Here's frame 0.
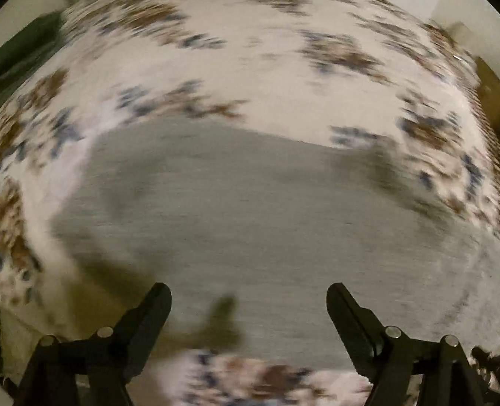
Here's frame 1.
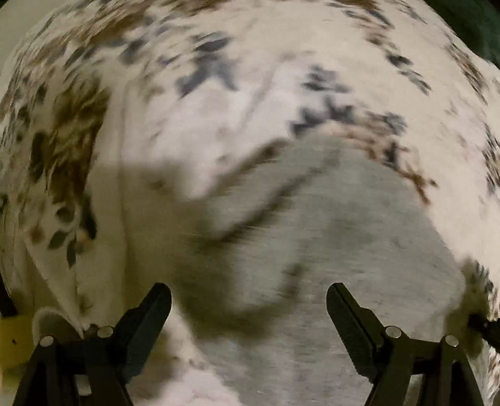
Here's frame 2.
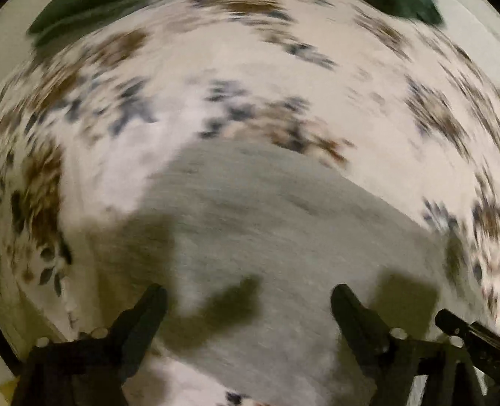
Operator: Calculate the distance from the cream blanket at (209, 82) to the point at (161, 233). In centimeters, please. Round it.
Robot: 22 centimetres
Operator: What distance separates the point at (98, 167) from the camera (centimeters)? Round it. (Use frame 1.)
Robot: 18 centimetres
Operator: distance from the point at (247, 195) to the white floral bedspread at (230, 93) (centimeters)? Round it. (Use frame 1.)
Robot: 10 centimetres
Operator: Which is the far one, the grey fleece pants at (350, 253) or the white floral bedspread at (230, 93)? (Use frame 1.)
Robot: the white floral bedspread
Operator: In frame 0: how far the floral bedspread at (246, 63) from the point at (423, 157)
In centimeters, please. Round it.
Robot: 37 centimetres
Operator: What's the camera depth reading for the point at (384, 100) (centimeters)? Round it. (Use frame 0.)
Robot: 37 centimetres
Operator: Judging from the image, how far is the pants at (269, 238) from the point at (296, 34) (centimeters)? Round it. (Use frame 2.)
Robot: 39 centimetres
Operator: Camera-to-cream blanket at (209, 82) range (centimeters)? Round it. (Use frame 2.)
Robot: 28 centimetres
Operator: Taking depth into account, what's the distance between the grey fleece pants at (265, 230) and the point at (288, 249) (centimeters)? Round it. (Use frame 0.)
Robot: 3 centimetres
